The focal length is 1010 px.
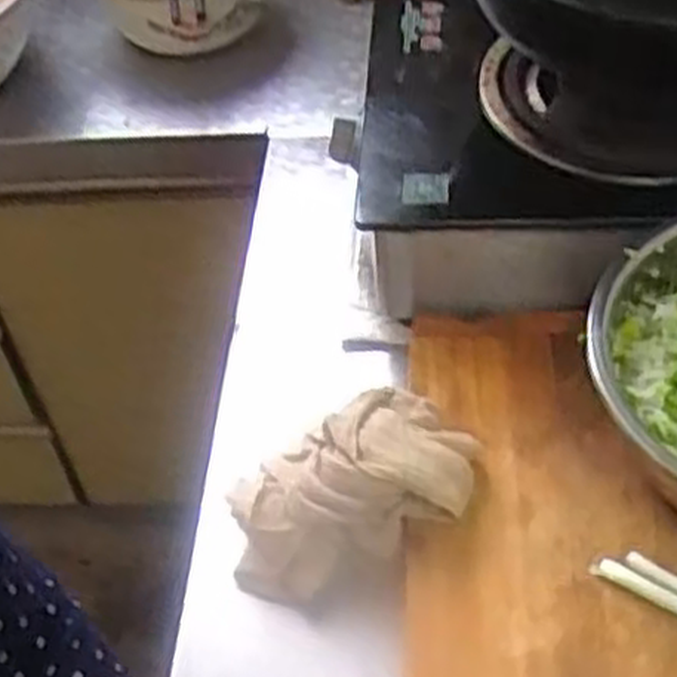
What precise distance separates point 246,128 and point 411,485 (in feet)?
1.62

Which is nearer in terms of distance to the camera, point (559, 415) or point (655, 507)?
point (655, 507)

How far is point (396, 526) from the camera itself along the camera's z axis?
0.61 meters

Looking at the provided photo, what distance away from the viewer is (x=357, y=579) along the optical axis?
602mm

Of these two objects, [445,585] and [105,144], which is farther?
[105,144]

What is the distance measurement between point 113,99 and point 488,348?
1.670 feet

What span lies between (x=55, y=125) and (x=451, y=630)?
0.67 meters

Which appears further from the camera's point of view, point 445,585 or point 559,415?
point 559,415

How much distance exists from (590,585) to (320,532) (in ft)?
0.53

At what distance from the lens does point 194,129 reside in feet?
3.23

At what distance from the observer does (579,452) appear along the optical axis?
645 millimetres

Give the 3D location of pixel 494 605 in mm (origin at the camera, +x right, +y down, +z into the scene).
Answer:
(90, 153, 569)

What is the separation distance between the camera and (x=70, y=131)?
1.01 meters

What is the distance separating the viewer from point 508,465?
63.5 centimetres

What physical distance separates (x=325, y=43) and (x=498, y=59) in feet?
0.97

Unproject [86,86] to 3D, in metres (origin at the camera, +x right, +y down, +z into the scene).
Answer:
(-0.255, -0.252, 1.064)

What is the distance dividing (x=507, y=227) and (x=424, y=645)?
286mm

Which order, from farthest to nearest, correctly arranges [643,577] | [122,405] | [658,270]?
1. [122,405]
2. [658,270]
3. [643,577]

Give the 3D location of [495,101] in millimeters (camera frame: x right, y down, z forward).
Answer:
(111, -166, 752)

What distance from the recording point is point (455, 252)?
2.366ft

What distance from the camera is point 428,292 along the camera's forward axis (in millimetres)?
751

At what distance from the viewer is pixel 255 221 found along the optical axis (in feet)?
3.33

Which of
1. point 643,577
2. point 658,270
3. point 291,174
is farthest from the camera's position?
point 291,174
